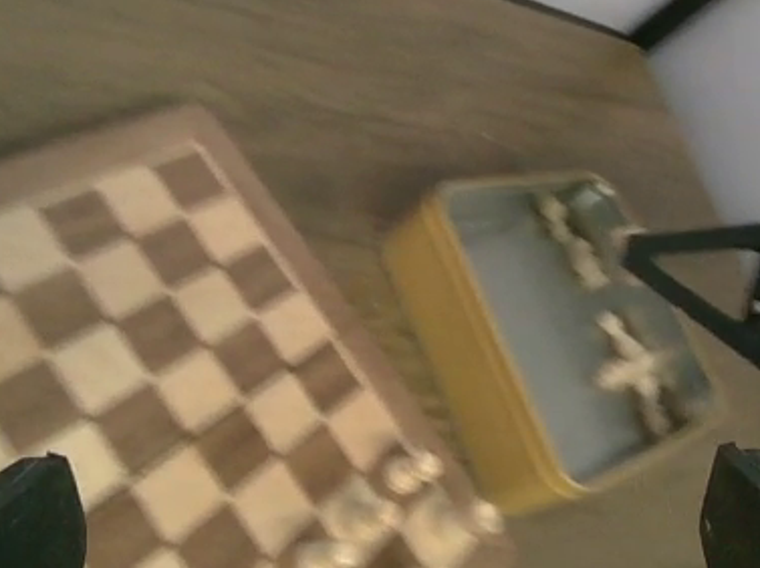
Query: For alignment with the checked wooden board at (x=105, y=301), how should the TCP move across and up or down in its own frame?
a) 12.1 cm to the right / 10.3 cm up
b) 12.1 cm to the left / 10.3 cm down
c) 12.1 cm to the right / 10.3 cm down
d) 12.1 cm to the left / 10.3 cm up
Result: b)
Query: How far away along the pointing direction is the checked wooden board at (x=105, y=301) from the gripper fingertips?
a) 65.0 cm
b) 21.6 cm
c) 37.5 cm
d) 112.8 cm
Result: b)
